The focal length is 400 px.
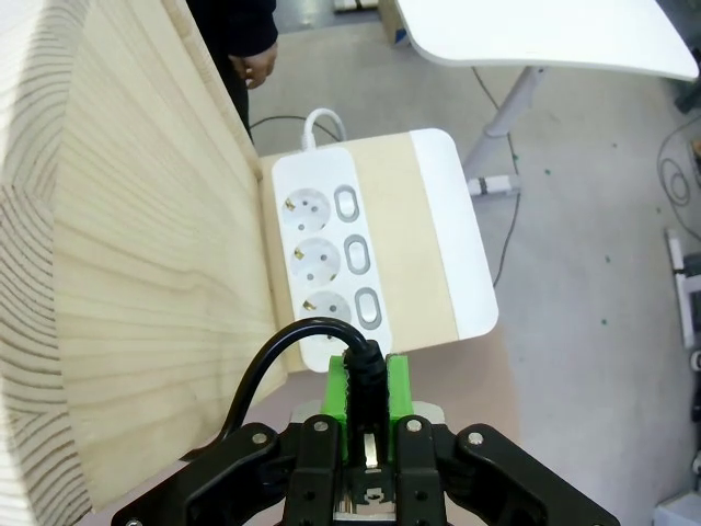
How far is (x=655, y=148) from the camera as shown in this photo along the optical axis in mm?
1438

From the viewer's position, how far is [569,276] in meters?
1.31

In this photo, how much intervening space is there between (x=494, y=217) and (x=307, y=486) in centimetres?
138.8

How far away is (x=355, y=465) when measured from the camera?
0.372 ft

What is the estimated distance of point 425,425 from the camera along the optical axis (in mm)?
100

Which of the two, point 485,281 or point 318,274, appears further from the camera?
point 485,281

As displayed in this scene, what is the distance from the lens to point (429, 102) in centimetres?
142.2

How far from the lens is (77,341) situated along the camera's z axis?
6.8 cm

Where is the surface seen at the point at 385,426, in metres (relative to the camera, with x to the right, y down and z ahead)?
(0.009, 0.050, 0.121)

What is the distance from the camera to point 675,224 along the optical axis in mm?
1369

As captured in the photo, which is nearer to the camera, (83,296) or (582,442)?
(83,296)

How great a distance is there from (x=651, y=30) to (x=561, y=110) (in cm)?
103.2

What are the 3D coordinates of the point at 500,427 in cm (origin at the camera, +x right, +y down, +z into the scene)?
(14.5, 15.7, 36.1)

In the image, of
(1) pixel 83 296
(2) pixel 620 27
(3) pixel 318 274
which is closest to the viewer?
(1) pixel 83 296

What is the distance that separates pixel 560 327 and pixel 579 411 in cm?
32.8

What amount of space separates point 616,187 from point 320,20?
145.2 cm

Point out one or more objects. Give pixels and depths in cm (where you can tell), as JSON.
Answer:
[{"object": "cord", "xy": [268, 355]}, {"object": "white power strip", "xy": [323, 258], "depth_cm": 29.9}, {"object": "black plug", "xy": [364, 378], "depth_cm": 12.8}]

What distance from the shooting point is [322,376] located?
36.6 centimetres
